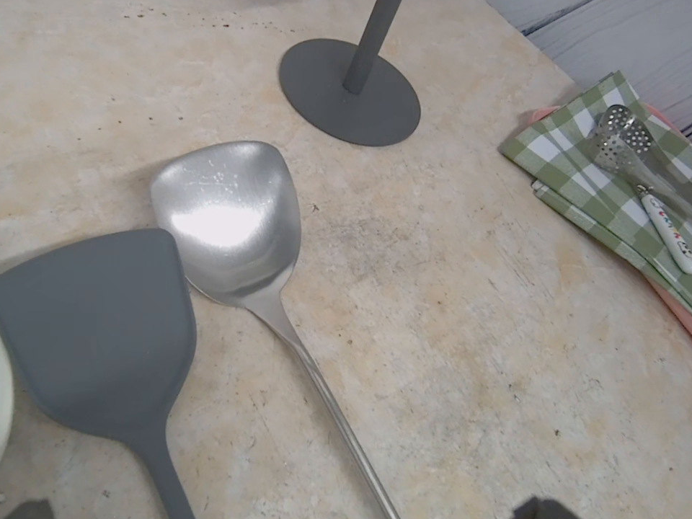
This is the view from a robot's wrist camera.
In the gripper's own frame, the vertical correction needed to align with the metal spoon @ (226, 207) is 2.8 cm down.
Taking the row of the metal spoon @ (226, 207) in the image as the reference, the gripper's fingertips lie below it.
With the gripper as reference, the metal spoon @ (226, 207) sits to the left.
